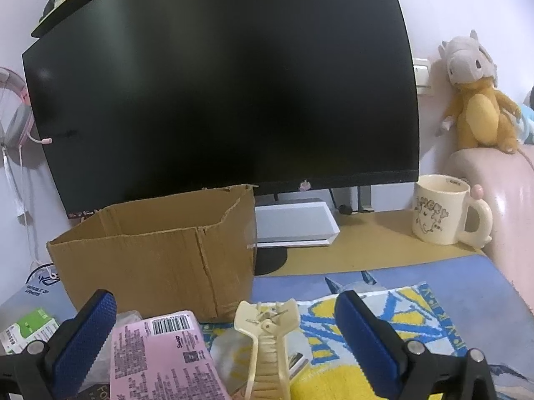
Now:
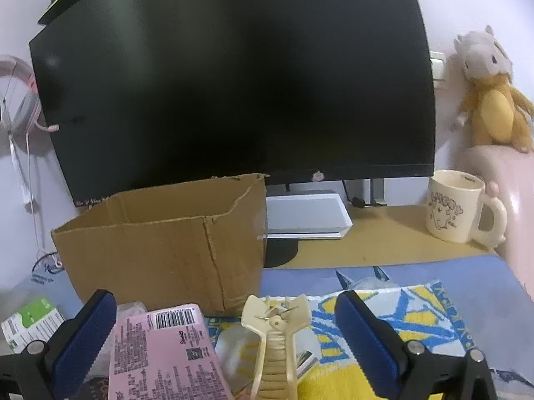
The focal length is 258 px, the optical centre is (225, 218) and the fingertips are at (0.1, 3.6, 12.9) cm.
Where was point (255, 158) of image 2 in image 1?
[244, 169]
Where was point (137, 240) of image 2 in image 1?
[133, 251]
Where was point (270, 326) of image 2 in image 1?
[262, 330]
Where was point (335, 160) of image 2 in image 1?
[322, 169]
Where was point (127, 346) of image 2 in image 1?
[126, 352]
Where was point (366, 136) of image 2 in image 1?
[352, 145]
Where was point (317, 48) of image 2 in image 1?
[304, 61]
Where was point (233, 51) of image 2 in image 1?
[224, 66]
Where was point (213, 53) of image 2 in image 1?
[204, 67]
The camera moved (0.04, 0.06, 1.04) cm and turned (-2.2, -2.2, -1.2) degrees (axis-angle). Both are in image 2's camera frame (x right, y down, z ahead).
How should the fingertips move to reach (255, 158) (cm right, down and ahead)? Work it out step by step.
In image 1: (244, 169)
Lens distortion: small
Without the rotation = (244, 169) rotated by (2.2, 2.2, 1.2) degrees = (255, 159)
Parallax in y = 159 - 158 = 1 px, too small to triangulate
Depth ≈ 31.8 cm
Right of the camera = (x - centre x) * depth / focal length = (255 - 225) * 31.8 / 258 = 3.7 cm
Down from the camera = (y - centre y) * depth / focal length = (158 - 218) * 31.8 / 258 = -7.4 cm
From the fingertips = (right, down, depth) - fingertips = (3.7, -7.4, 31.8) - (0.1, 3.6, 12.9) = (3.6, -11.0, 18.9) cm
Is that point where the fingertips would close? no
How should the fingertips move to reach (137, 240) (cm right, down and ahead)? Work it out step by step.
In image 1: (133, 251)
Lens distortion: small
Without the rotation = (133, 251) rotated by (2.2, 2.2, 1.2) degrees = (144, 239)
Parallax in x = 144 - 137 = 7 px, too small to triangulate
Depth ≈ 20.9 cm
Right of the camera ≈ -7.4 cm
Down from the camera ≈ 1.9 cm
From the fingertips = (right, down, depth) - fingertips = (-7.4, 1.9, 20.9) - (0.1, 3.6, 12.9) = (-7.5, -1.7, 8.0) cm
Is that point where the fingertips would close? no
